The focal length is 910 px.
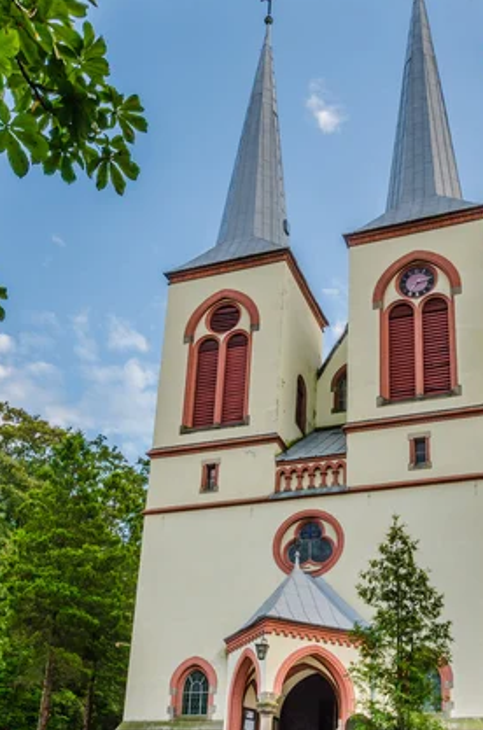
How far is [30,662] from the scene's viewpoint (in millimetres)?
28350

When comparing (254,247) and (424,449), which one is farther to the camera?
(254,247)

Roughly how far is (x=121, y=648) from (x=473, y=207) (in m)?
17.7

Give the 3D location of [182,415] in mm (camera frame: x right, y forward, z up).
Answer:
(-1760, 27283, -1533)

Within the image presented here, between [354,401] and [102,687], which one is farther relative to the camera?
[102,687]

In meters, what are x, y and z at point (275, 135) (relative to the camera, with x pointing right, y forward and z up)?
(1.29, 34.55, 8.56)

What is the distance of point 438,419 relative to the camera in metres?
23.6

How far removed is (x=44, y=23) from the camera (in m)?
3.61

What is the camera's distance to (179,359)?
92.5 ft

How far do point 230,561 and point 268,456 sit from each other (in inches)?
124

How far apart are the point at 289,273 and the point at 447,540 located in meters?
10.2

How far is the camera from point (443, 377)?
24430 millimetres

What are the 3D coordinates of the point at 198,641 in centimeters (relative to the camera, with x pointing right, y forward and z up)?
(-113, 2341, -725)

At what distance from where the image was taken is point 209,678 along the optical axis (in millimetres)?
22777

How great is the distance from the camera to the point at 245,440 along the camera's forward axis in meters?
25.7

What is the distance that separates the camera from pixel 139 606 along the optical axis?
2464 centimetres

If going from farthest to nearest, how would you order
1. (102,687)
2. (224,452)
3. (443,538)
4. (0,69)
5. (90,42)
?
(102,687) → (224,452) → (443,538) → (90,42) → (0,69)

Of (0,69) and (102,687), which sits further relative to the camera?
(102,687)

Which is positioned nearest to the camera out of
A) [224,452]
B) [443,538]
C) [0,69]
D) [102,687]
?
[0,69]

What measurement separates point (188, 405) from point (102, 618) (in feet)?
24.4

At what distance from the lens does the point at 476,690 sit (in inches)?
788

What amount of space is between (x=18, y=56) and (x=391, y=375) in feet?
72.4

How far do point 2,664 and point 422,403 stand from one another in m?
14.7
